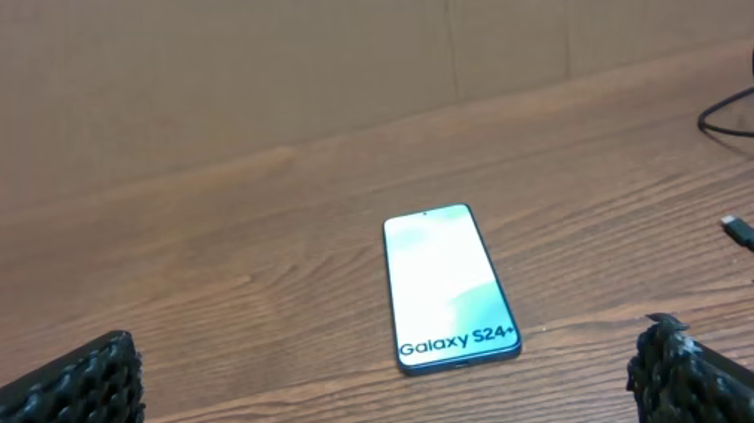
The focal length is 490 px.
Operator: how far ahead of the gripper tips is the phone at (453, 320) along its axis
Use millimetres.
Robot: 169 millimetres in the pointing direction.
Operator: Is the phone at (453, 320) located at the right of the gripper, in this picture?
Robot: Yes.
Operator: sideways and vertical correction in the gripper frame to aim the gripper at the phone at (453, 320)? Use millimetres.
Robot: You'd move 52 millimetres to the right and 141 millimetres down.
